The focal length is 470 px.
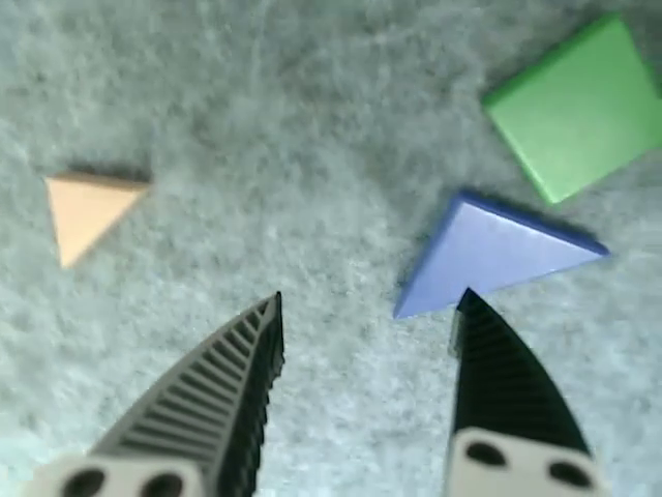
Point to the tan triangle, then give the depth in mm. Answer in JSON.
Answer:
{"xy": [88, 207], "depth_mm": 170}

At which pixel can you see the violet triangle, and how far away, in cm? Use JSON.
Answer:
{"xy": [497, 254], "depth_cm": 16.2}

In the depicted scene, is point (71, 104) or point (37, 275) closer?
point (71, 104)

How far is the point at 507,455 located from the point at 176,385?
0.203 ft

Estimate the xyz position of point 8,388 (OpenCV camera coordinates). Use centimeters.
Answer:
(-15.1, 6.4, 22.0)

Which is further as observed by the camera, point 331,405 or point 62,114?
point 331,405

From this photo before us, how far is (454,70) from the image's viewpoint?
143 mm

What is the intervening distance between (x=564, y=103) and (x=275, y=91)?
0.088m

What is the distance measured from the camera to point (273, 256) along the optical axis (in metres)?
0.175

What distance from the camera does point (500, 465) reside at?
0.242ft

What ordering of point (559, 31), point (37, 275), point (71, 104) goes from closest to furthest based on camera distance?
point (559, 31) → point (71, 104) → point (37, 275)

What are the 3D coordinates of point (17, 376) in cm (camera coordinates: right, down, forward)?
(-14.5, 5.7, 21.6)

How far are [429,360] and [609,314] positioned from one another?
6.7cm

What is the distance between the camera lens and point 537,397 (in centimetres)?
9.0

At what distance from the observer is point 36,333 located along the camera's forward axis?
8.02 inches

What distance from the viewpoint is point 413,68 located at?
144mm

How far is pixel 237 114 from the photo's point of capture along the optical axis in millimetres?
154

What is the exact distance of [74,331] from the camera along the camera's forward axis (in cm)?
20.0

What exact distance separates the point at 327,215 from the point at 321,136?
0.092 feet
